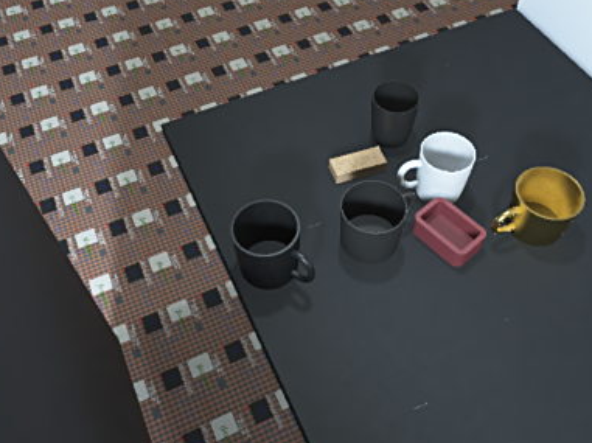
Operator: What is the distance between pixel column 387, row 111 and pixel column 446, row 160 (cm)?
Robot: 12.5
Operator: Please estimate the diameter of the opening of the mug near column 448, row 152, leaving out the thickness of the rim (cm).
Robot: 7.7
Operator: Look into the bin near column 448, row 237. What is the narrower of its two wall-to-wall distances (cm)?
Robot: 4.7
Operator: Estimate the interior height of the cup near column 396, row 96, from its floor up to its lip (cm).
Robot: 8.3
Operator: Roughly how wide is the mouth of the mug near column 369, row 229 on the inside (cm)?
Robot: 8.9
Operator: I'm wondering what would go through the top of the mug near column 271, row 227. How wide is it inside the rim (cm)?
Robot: 8.7
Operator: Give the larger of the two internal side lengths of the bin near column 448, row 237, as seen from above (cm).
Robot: 8.0
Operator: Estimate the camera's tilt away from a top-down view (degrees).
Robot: 35
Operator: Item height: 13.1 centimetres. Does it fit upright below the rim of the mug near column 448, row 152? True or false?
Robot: false
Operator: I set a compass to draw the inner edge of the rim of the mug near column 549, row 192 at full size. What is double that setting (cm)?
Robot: 8.9
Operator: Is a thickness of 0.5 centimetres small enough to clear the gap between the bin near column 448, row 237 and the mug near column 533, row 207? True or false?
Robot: true
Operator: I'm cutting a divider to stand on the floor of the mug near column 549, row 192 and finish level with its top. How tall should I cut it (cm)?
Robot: 7.4
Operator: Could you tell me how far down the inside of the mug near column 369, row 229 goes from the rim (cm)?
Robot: 8.0
